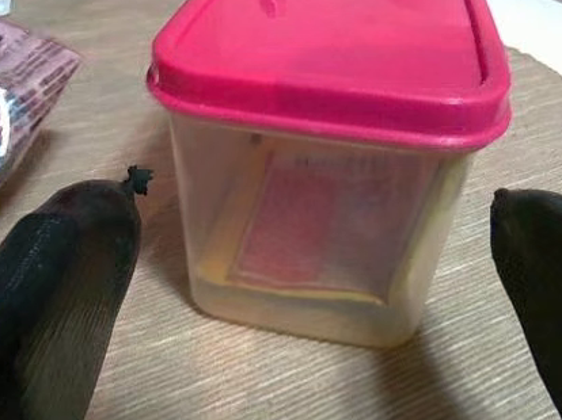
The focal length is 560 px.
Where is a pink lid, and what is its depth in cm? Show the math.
Position in the image: (323, 38)
Opposite edges: (172, 20), (505, 57)
Apparent span = sqrt((505 - 172)^2 + (57 - 20)^2) = 335 px
True span: about 6.3 cm
Depth = focal length * true span / apparent span = 560 * 6.3 / 335 = 10.5 cm
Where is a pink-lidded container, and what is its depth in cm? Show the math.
Position in the image: (329, 76)
Opposite edges: (171, 128), (473, 153)
Apparent span = sqrt((473 - 171)^2 + (153 - 128)^2) = 303 px
True span: about 5.2 cm
Depth = focal length * true span / apparent span = 560 * 5.2 / 303 = 9.6 cm
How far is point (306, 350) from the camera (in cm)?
12.3
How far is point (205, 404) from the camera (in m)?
0.112
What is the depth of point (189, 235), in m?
0.113
